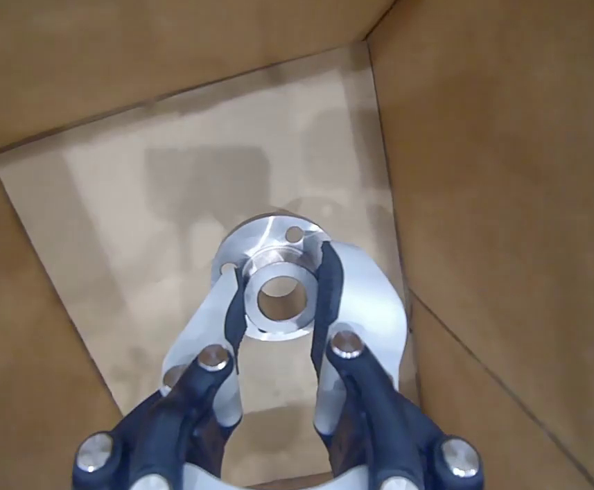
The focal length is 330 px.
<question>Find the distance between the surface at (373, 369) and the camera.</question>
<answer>about 0.082 meters</answer>
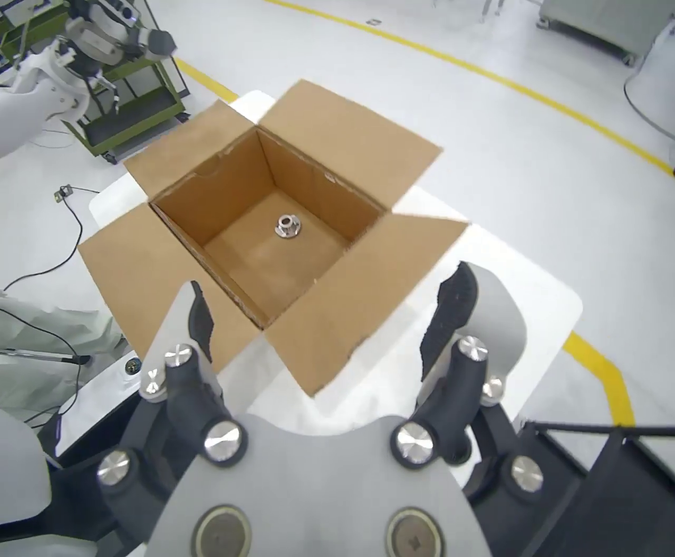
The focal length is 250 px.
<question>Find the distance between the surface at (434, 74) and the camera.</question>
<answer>about 1.715 meters</answer>
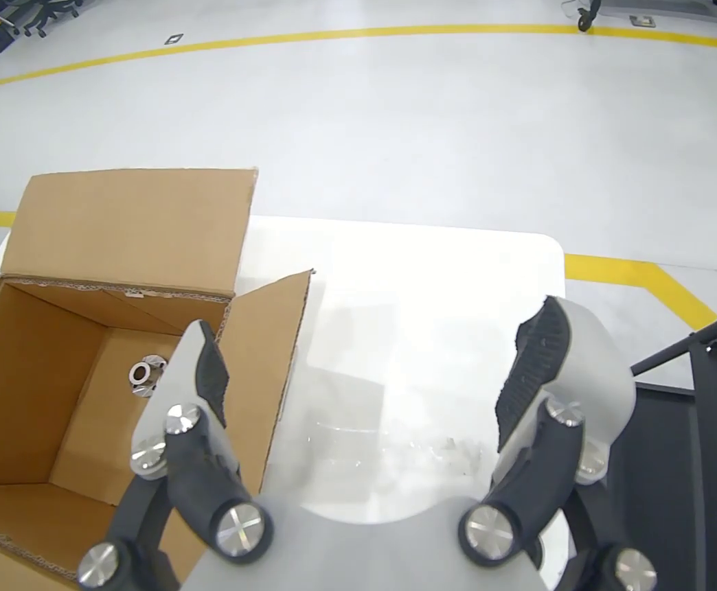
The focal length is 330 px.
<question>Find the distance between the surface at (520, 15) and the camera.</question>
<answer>about 1.650 meters</answer>
